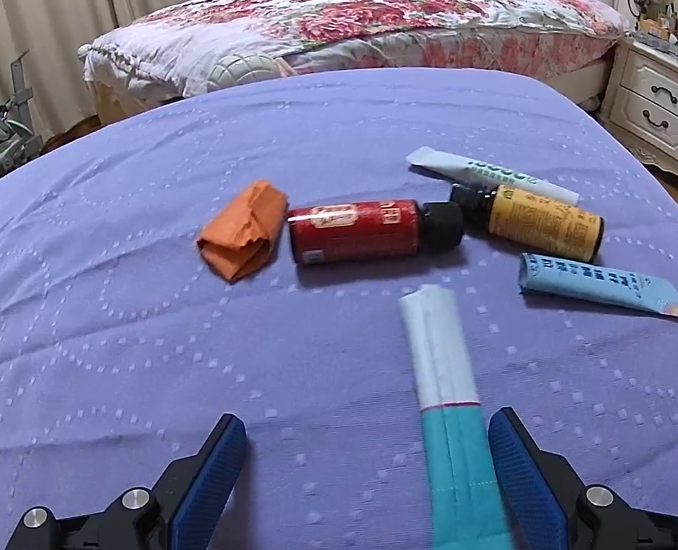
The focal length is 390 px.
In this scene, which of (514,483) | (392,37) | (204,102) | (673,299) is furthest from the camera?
(392,37)

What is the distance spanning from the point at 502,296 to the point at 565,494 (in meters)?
0.09

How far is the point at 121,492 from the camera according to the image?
0.10 metres

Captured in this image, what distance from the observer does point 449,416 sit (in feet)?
0.36

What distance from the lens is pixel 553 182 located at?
0.632ft

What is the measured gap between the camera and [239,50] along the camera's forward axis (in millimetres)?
441

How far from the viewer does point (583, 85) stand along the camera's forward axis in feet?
3.71

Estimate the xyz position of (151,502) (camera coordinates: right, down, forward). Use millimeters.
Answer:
(-42, 47, 66)

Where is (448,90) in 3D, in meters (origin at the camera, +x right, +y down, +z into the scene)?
(0.088, -0.157, 0.290)

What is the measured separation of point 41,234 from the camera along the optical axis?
0.22 metres

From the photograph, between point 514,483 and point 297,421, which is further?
point 297,421

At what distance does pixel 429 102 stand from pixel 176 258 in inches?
8.39

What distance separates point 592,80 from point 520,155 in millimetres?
1486

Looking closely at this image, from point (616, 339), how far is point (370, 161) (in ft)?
0.52

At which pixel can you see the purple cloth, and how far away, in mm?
[76, 337], 151 mm

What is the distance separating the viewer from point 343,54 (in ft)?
1.65

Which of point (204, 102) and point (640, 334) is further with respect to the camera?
point (204, 102)

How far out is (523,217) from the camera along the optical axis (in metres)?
0.15

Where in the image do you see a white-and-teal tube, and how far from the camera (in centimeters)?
(453, 432), 10.6 centimeters

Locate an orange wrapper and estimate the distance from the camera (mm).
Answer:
(242, 239), 161 mm
